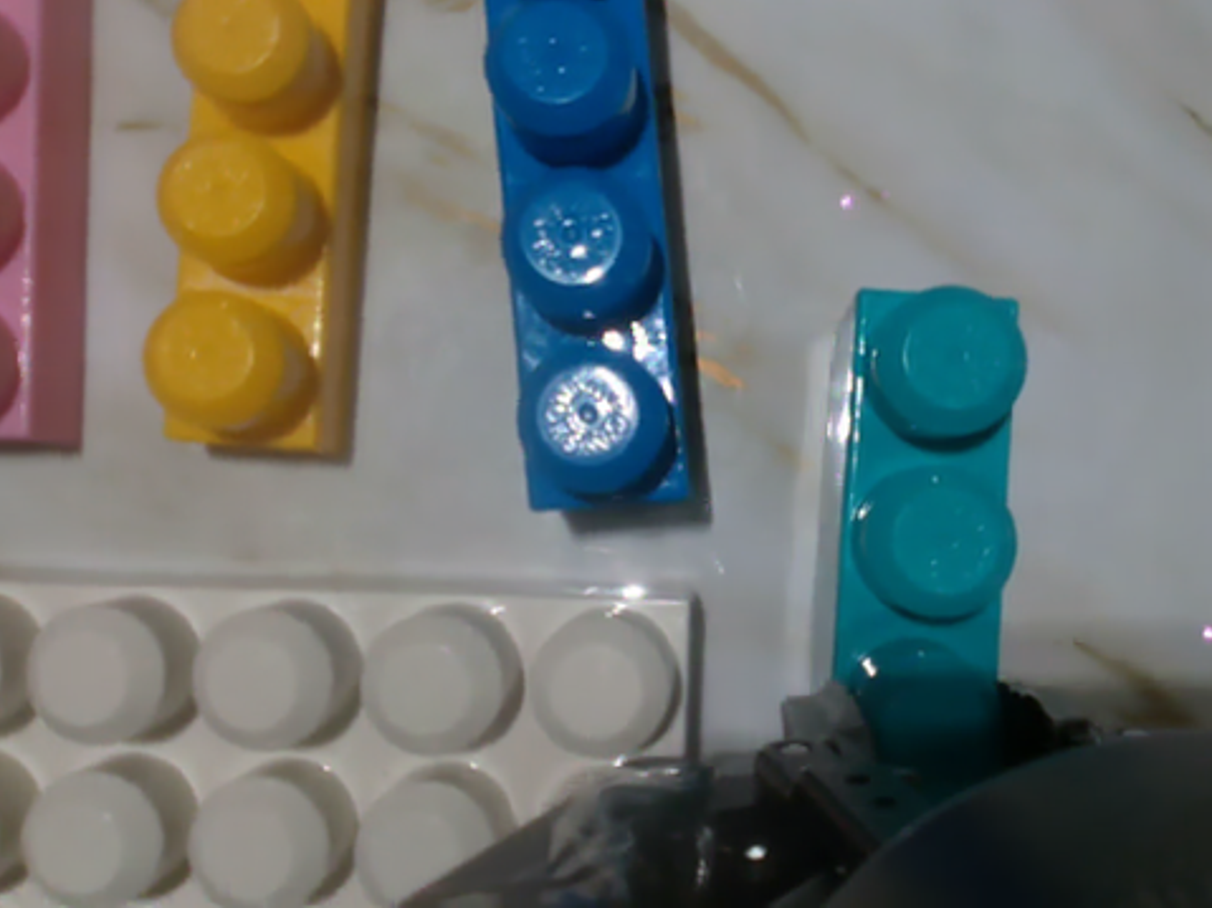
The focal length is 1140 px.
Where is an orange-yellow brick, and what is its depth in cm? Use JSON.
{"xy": [261, 190], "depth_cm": 22.1}
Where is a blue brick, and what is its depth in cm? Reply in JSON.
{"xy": [603, 423], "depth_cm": 20.3}
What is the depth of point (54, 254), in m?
0.248
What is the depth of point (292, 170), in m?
0.227
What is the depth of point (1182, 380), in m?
0.258
